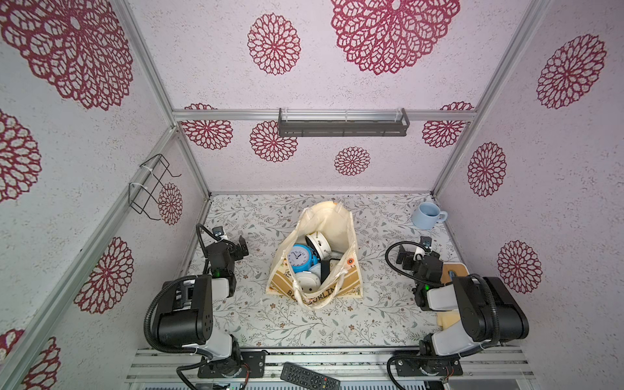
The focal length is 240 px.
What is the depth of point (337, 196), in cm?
122.9
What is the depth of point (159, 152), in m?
0.854
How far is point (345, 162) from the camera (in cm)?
115.1
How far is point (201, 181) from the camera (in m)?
1.190
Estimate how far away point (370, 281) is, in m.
0.936
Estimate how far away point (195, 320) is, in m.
0.454
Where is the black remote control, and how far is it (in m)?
(290, 372), 0.723 m
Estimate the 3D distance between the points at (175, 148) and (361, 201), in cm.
87.2
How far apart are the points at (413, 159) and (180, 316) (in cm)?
109.0
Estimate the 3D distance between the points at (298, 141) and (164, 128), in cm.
52.6
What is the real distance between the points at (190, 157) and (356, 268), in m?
0.859
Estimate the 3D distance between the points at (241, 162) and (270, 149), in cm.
15.7
